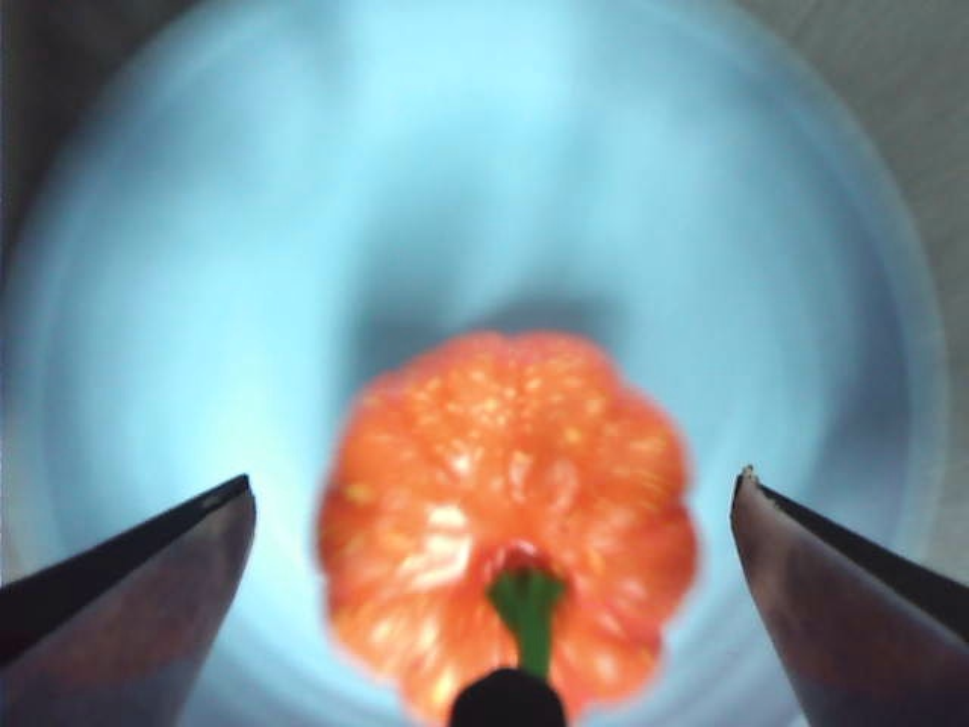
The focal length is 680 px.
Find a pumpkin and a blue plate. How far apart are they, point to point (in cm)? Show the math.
Pumpkin: at (507, 517), depth ≈ 12.8 cm
Blue plate: at (454, 197), depth ≈ 18.0 cm
Gap across the image ≈ 7.4 cm
Depth gap = 18.0 - 12.8 = 5.2 cm
Total distance = √(gap across the image² + depth gap²) = √(7.4² + 5.2²) = 9.0 cm
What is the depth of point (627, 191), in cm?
17.7
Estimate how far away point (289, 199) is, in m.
0.18
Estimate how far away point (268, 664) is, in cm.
17.8
